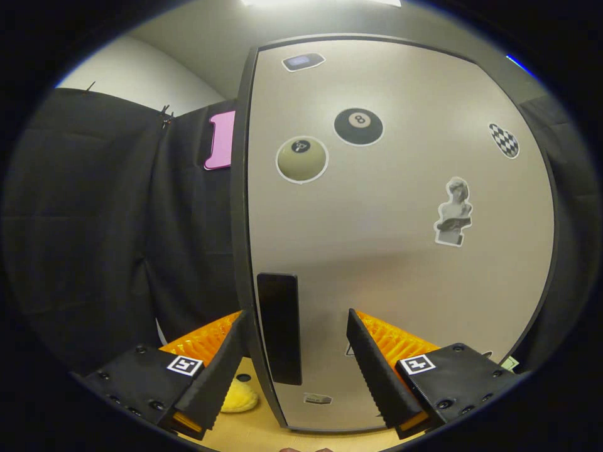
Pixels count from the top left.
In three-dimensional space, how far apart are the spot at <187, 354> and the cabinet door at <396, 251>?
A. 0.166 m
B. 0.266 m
A. 0.166 m
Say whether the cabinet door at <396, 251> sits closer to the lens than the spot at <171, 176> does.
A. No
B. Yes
B. Yes
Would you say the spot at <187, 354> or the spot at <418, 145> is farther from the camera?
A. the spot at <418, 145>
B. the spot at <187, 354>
A. the spot at <418, 145>
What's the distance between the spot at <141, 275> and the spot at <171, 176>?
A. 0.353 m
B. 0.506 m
B. 0.506 m
